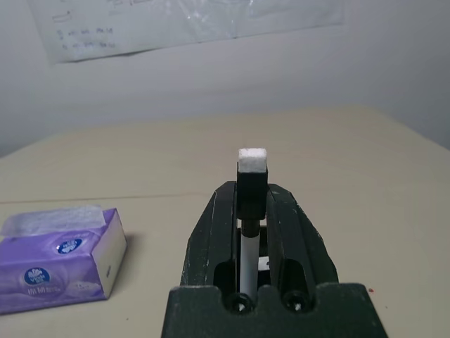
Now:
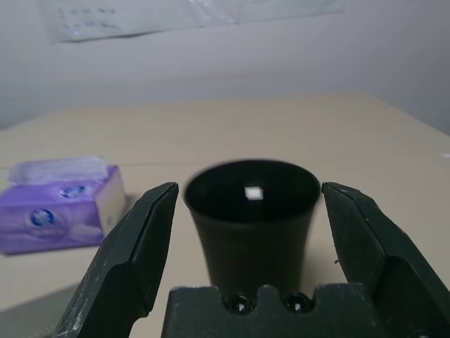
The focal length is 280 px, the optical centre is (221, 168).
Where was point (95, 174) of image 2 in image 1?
[93, 223]
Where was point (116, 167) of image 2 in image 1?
[114, 210]
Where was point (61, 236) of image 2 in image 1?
[57, 294]
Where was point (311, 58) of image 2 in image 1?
[312, 69]
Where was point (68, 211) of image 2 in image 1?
[64, 268]
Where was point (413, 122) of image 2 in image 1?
[420, 139]
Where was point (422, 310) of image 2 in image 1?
on the gripper
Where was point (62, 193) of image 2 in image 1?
[58, 248]
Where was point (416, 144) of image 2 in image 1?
[426, 167]
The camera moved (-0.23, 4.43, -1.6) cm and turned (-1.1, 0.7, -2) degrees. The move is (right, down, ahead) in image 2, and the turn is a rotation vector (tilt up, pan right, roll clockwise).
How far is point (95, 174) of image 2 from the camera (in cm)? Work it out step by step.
Match in image 1: (93, 223)
Lens distortion: small
With the camera's turn undone = (93, 223) rotated by (1.1, -0.7, 2) degrees = (88, 213)
Disparity in y = 213 - 174 = 39 px
Pixels from centre = 213 - 168 = 45 px
Depth = (focal length * move down - pixels from centre * move ahead) / disparity = (280 * 4.43 - 45 * (-1.6)) / 39 = (1240.4 - (-72)) / 39 = 1312.4 / 39 = 33.7 cm
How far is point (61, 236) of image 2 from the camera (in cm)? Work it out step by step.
Match in image 1: (57, 294)
Lens distortion: small
With the camera's turn undone = (57, 294) rotated by (1.1, -0.7, 2) degrees = (50, 283)
Disparity in y = 283 - 236 = 47 px
Pixels from centre = 283 - 168 = 115 px
Depth = (focal length * move down - pixels from centre * move ahead) / disparity = (280 * 4.43 - 115 * (-1.6)) / 47 = (1240.4 - (-184)) / 47 = 1424.4 / 47 = 30.3 cm
